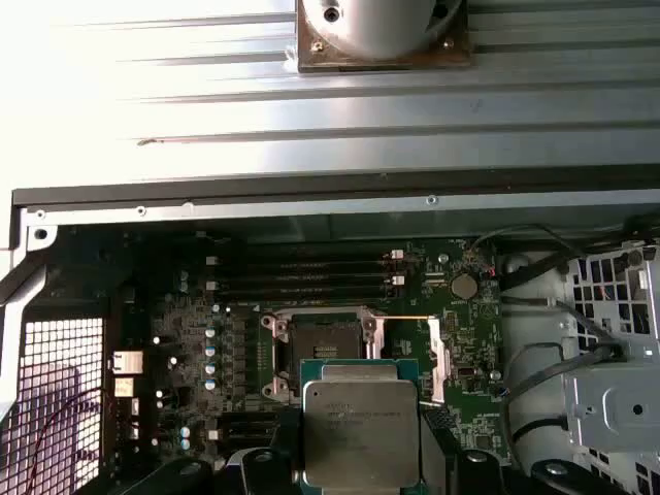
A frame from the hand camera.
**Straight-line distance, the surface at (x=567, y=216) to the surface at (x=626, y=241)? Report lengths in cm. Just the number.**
5.2

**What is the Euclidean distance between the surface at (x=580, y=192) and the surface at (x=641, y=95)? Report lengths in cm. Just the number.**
25.9

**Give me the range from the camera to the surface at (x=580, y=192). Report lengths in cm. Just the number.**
18.6

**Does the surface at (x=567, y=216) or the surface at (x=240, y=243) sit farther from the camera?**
surface at (x=240, y=243)

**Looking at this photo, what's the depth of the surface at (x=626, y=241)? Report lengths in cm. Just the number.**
28.0

